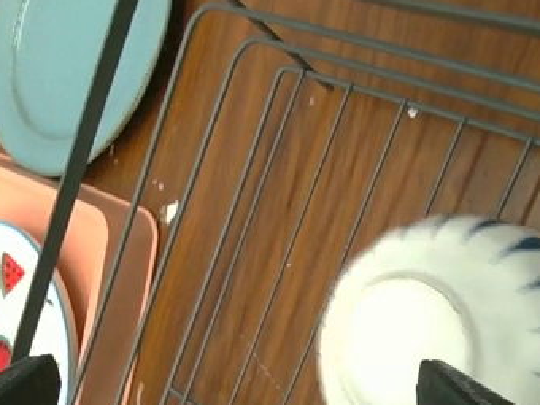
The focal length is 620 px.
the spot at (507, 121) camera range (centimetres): 28
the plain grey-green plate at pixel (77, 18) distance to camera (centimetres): 47
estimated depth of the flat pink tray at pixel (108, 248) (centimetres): 38
